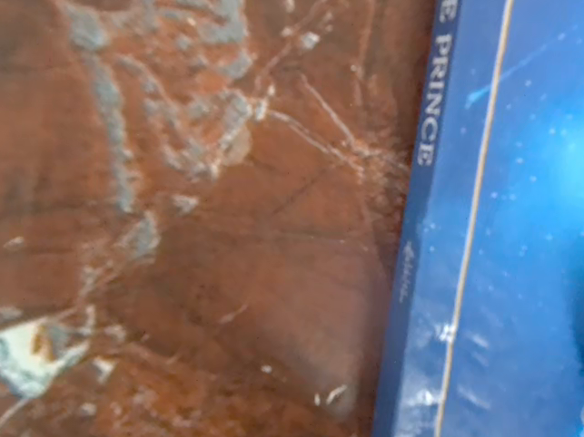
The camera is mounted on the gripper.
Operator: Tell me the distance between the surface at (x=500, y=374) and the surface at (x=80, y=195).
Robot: It comes to 7.0 cm.
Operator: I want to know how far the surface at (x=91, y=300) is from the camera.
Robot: About 8.9 cm.
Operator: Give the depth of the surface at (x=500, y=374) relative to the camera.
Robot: The depth is 9.8 cm.
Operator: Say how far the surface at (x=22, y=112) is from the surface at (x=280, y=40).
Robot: The distance is about 3.5 cm.
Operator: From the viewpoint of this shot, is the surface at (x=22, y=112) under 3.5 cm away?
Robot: No
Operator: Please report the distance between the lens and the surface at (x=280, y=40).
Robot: Roughly 8.9 cm.
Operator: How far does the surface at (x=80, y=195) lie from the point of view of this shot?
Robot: It's about 8.7 cm away.
